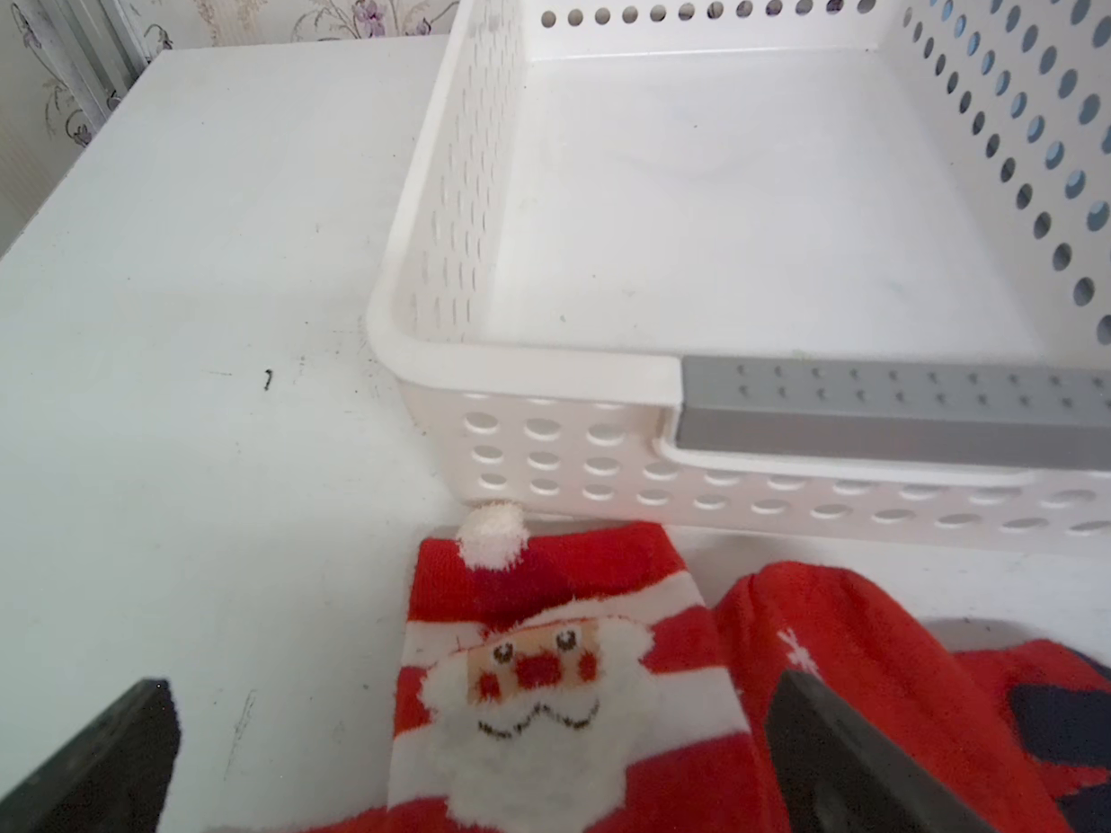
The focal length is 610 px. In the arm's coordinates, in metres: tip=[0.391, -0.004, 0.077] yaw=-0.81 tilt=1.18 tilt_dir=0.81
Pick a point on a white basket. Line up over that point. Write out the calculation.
White basket: at (742, 179)
Going straight down, the gripper lands at: (503, 762)
Error right in the image ≈ 0.112 m
Error up in the image ≈ 0.209 m
Image right, in the arm's axes = (cos(yaw), sin(yaw)) = (cos(-0.81), sin(-0.81)) = (0.689, -0.724)
Image up, in the arm's axes = (-sin(yaw), cos(yaw)) = (0.724, 0.689)
Move = error right × image right + error up × image up = 0.112 × (0.689, -0.724) + 0.209 × (0.724, 0.689) = (0.228, 0.063) m
New position = tip + move = (0.391, -0.004) + (0.228, 0.063) = (0.619, 0.059) m
Length of the move = √(0.228² + 0.063²) = 0.237 m
Already lined up (within 0.02 m)? 0.237 ≥ 0.02, so no
